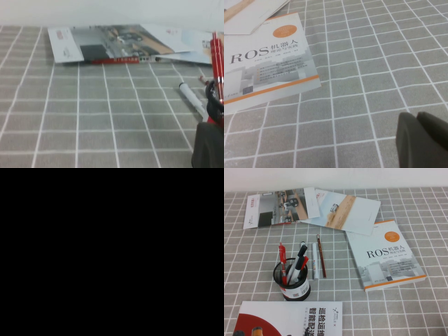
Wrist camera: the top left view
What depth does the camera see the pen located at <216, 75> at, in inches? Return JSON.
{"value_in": 11.9}
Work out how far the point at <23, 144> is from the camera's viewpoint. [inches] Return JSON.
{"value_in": 13.7}
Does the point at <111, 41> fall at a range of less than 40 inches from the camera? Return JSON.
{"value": true}
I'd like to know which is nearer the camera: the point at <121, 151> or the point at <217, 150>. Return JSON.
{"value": "point at <217, 150>"}
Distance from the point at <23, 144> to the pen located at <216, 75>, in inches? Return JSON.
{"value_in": 9.5}
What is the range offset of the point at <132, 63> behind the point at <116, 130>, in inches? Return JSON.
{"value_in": 7.6}
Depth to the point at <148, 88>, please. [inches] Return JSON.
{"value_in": 19.3}
